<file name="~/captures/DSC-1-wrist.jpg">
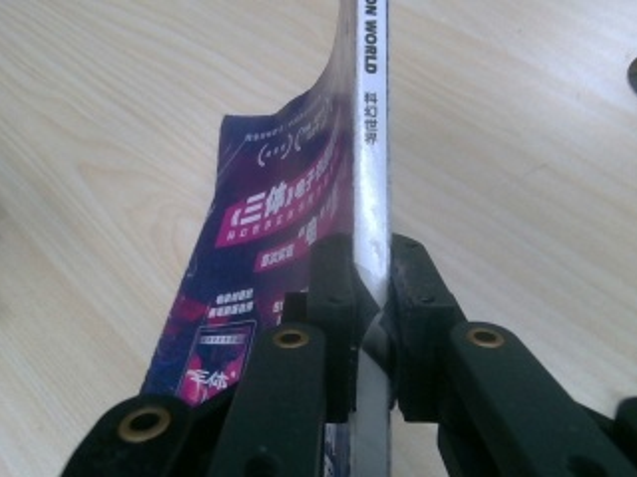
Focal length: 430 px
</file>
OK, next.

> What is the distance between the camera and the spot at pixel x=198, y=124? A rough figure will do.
29 cm.
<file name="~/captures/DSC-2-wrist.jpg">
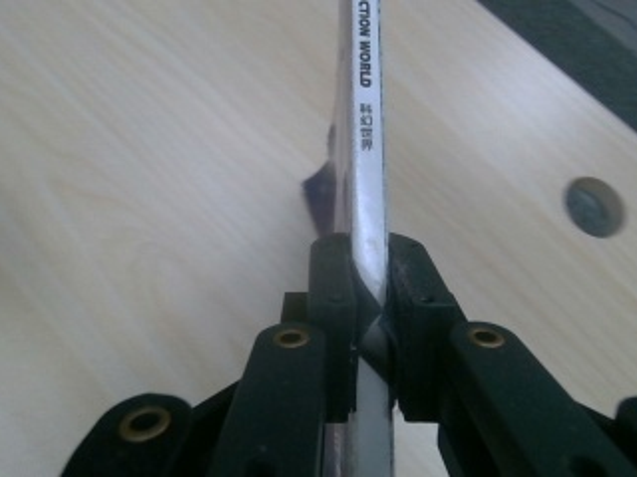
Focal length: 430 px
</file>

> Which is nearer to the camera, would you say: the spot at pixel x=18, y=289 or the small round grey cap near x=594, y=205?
The spot at pixel x=18, y=289.
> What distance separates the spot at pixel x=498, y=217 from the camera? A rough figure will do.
31 cm.
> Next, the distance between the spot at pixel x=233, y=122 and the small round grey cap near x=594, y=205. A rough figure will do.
27 cm.
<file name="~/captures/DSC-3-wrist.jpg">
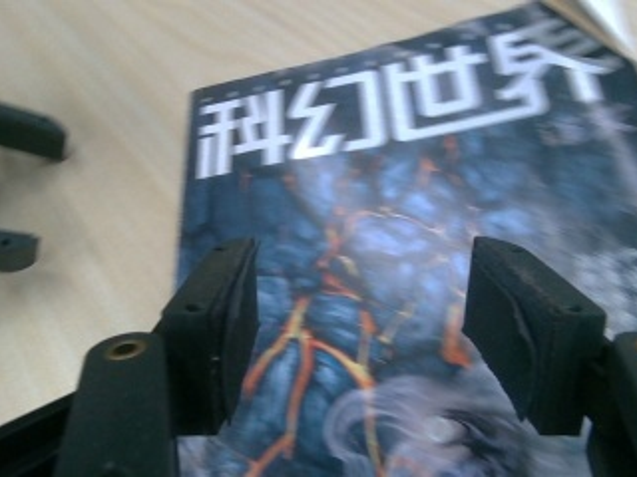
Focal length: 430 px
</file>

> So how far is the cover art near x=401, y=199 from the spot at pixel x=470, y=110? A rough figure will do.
5 cm.
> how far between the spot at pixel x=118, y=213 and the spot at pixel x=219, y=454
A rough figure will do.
12 cm.
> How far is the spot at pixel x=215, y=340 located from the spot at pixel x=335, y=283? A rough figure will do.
9 cm.
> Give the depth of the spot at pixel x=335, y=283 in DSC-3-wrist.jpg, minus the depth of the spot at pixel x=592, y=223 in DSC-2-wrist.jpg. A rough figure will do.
-16 cm.
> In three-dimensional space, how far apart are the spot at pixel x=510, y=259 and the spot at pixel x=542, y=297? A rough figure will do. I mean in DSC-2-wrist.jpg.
3 cm.
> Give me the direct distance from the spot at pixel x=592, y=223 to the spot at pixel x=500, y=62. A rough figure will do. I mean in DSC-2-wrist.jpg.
15 cm.
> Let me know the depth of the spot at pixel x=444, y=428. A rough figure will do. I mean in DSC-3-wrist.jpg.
13 cm.
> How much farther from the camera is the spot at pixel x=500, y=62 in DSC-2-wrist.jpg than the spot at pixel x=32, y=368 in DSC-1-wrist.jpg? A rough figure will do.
11 cm.
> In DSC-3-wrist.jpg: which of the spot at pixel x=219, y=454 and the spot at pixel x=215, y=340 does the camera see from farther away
The spot at pixel x=219, y=454.
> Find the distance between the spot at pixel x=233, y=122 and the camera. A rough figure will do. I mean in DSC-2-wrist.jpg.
31 cm.
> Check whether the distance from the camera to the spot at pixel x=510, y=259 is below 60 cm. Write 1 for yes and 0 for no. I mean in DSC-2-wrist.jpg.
1
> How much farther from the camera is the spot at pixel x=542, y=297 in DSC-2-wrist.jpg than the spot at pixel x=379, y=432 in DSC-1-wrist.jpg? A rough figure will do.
21 cm.
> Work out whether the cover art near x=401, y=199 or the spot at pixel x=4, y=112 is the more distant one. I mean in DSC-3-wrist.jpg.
The spot at pixel x=4, y=112.
